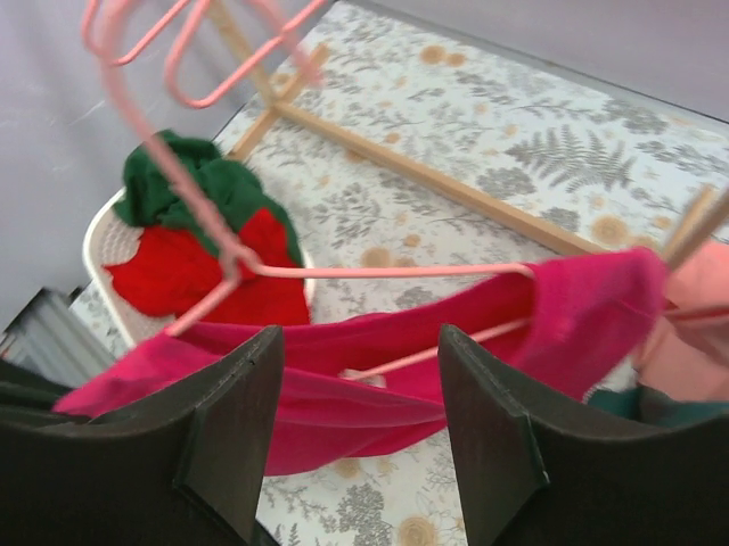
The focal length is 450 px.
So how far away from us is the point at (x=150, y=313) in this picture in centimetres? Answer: 60.4 cm
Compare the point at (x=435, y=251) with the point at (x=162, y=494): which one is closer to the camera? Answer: The point at (x=162, y=494)
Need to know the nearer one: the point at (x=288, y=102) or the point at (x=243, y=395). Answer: The point at (x=243, y=395)
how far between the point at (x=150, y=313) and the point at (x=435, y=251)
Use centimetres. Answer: 39.1 cm
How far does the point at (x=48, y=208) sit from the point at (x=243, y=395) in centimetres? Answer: 73.3 cm
